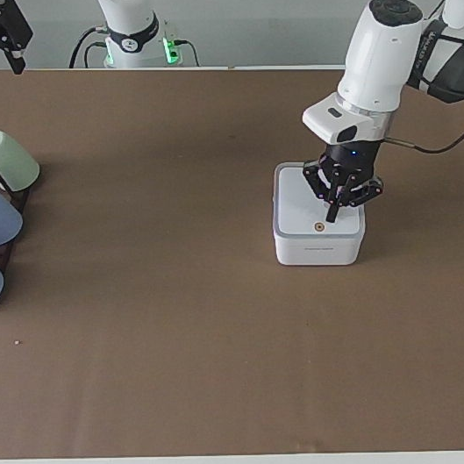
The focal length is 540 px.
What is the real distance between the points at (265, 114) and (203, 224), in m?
0.298
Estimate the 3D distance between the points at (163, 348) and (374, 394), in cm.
34.2
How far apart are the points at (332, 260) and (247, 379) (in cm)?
23.6
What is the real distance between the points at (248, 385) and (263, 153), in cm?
45.4
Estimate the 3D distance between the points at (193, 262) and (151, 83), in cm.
46.6
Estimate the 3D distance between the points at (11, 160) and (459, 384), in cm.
85.7
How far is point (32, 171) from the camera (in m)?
1.018
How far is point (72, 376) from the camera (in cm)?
83.8
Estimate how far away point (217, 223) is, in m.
1.003
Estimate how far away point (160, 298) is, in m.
0.916
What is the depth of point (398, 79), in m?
0.692
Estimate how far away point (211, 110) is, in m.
1.167
